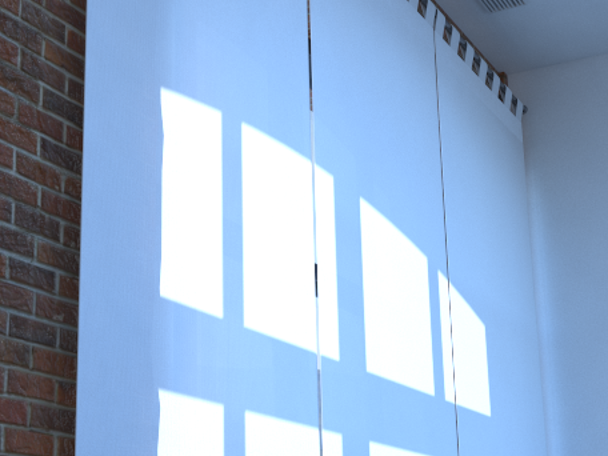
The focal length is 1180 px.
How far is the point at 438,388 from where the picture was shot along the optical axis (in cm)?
493

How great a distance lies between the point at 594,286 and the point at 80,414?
13.9 ft

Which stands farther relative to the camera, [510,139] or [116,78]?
[510,139]

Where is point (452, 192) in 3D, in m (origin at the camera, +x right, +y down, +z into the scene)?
(0.66, -0.16, 5.48)

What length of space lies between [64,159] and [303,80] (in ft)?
4.61

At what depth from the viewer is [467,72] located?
5974 millimetres

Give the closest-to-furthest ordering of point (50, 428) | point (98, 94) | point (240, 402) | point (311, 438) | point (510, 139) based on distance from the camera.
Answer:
point (50, 428) → point (98, 94) → point (240, 402) → point (311, 438) → point (510, 139)

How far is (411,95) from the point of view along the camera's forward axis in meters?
5.17

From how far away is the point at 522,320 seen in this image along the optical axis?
244 inches

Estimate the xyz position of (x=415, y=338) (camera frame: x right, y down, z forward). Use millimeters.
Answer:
(436, 438, 4776)

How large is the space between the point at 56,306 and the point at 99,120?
0.49 meters

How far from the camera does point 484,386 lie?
549 centimetres

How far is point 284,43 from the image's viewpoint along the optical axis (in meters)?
4.06

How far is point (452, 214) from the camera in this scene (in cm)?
544

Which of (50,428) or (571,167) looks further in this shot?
(571,167)

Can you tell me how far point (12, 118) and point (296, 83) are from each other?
151 centimetres

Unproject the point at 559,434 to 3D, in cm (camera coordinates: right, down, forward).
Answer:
(131, 107, 633)

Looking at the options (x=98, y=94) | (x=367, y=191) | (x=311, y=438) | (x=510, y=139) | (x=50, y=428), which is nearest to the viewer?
(x=50, y=428)

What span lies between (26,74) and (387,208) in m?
2.14

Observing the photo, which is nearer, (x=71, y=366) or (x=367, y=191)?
(x=71, y=366)

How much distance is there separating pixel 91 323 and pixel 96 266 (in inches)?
5.8

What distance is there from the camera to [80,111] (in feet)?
9.94

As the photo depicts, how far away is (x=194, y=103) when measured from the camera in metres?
3.43
